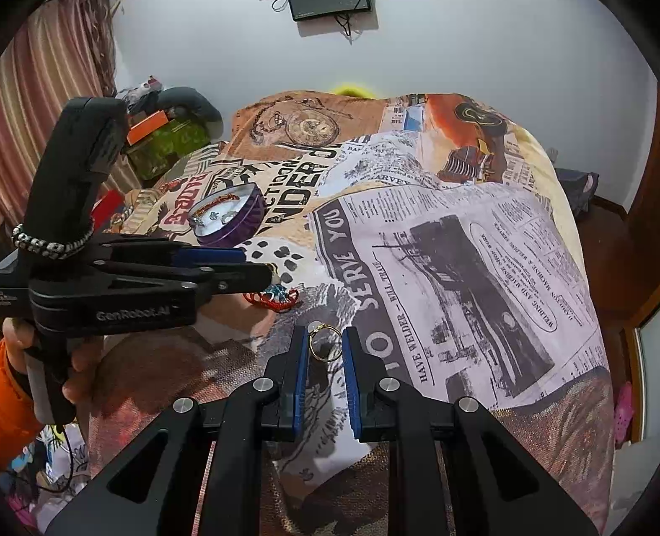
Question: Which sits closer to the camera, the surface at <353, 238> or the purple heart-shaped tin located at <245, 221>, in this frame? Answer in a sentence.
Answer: The surface at <353, 238> is closest.

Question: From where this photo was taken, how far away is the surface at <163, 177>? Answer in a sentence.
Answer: I'd estimate 101.5cm.

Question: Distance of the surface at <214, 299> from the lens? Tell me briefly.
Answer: Maybe 18.0cm.

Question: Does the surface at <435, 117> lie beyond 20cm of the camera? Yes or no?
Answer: yes

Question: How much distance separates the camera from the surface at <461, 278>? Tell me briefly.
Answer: Depth: 18.3cm.

